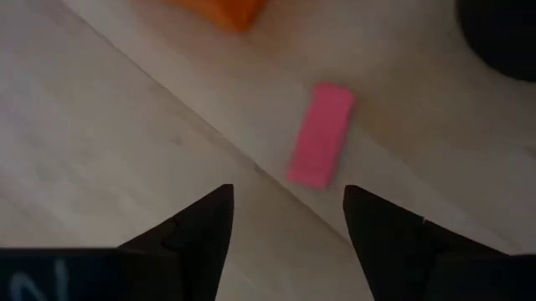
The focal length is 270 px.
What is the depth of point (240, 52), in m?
0.146
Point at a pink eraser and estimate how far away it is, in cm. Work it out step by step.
Position in the image: (322, 132)
Opposite edges: (306, 185), (337, 86)
Span in the image = sqrt((337 - 306)**2 + (185 - 86)**2) = 104 px
Real span ~ 5.3 cm
Depth = focal length * real span / span in the image = 270 * 5.3 / 104 = 13.8 cm
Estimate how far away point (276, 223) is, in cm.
13.9
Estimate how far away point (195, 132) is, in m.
0.146
